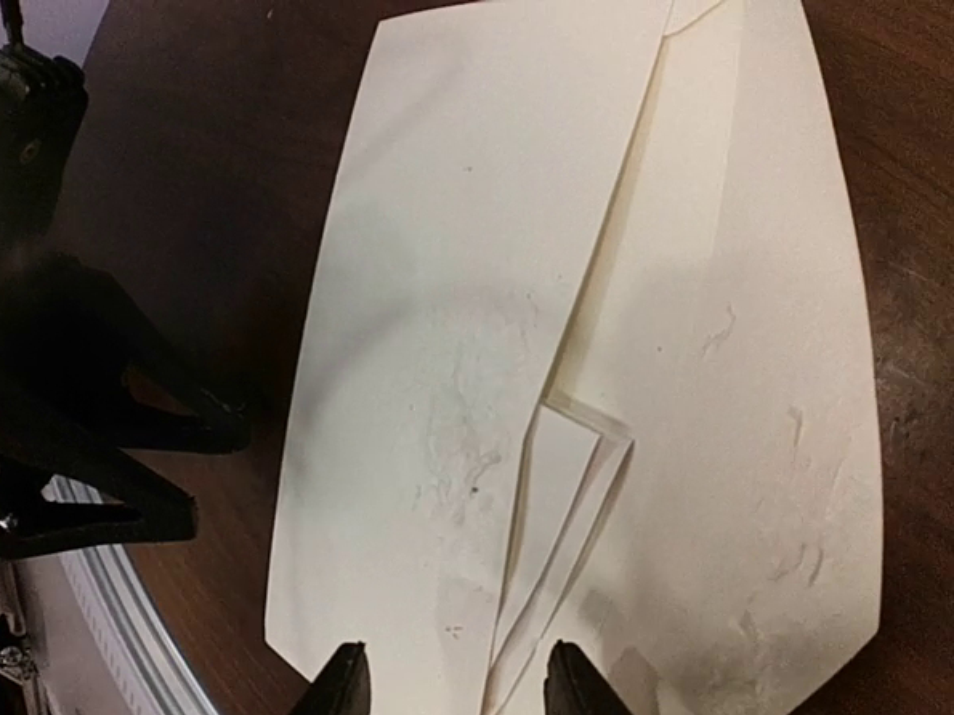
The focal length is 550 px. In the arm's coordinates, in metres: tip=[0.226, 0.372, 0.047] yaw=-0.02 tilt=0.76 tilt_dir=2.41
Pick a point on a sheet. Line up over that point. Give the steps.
Sheet: pixel (496, 113)
Where the gripper would land: (537, 619)
Error right in the picture ≈ -0.005 m
Error up in the picture ≈ 0.123 m
Picture right, in the arm's axes = (cos(yaw), sin(yaw)) = (cos(-0.02), sin(-0.02)) = (1.000, -0.020)
Picture up, in the arm's axes = (-sin(yaw), cos(yaw)) = (0.020, 1.000)
Move = error right × picture right + error up × picture up = -0.005 × (1.000, -0.020) + 0.123 × (0.020, 1.000) = (-0.003, 0.123) m
Goal = tip + move = (0.226, 0.372) + (-0.003, 0.123) = (0.223, 0.495) m
Length of the move = √((-0.003)² + 0.123²) = 0.123 m
Lined up before the move (within 0.02 m)? 0.123 ≥ 0.02, so no
